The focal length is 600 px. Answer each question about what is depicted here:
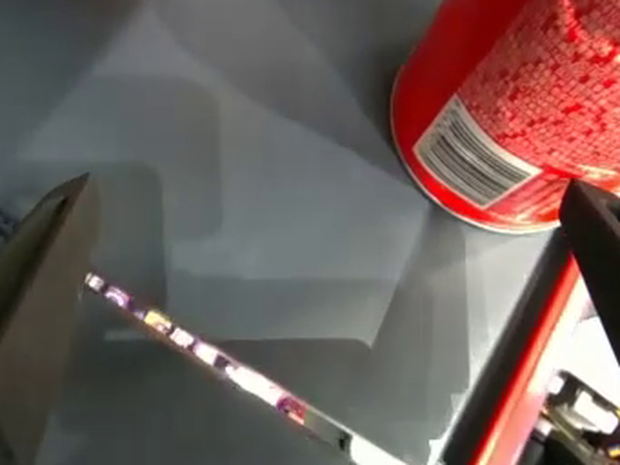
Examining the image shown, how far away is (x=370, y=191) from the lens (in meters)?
0.170

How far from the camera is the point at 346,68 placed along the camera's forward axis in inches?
7.02

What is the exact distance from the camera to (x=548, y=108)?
0.365 ft

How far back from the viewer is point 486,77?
0.391ft

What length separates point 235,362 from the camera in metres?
0.156

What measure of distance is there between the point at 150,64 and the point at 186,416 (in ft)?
0.329

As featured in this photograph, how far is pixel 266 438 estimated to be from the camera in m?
0.152

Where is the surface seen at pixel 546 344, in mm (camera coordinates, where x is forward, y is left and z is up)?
(161, -63, -30)

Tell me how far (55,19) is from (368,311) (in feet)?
0.412

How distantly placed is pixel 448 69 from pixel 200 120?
73 mm

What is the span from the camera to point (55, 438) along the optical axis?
148 mm

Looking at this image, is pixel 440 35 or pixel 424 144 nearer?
pixel 440 35

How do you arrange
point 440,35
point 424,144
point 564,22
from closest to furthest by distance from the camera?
point 564,22, point 440,35, point 424,144

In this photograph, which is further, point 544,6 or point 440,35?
point 440,35

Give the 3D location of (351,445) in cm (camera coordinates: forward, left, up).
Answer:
(15.4, -1.1, -5.5)

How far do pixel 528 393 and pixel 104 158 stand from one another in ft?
0.430

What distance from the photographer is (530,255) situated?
0.554 ft

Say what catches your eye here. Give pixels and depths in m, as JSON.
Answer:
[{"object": "can", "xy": [619, 51], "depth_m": 0.092}]
